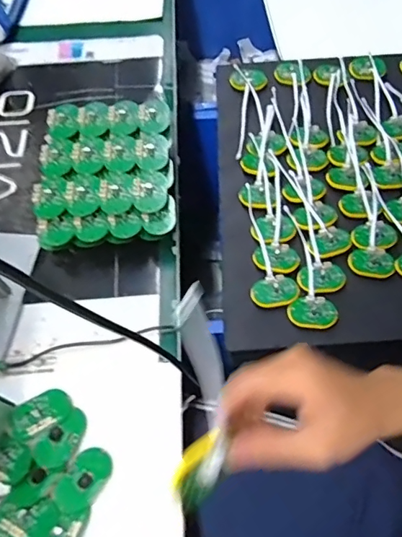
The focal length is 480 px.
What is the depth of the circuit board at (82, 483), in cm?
39.8
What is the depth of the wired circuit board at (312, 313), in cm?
54.8
